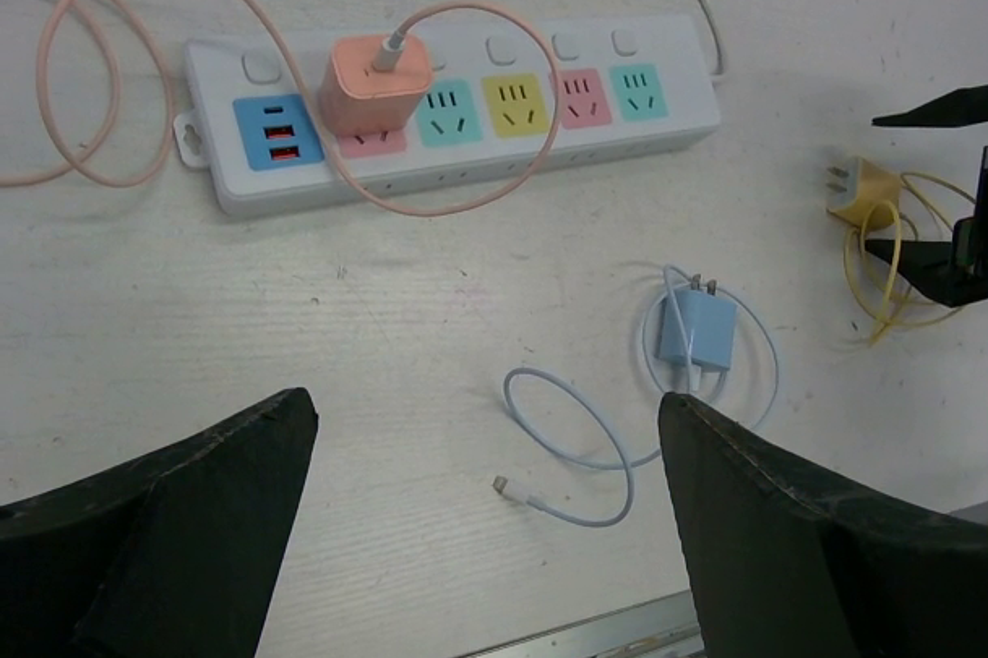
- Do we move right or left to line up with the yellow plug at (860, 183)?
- right
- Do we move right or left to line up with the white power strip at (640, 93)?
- right
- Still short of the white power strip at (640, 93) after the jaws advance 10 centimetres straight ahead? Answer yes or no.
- yes
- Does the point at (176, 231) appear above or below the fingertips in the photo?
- above
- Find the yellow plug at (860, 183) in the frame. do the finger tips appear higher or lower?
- lower
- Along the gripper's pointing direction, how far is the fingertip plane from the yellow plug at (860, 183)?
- 29 centimetres
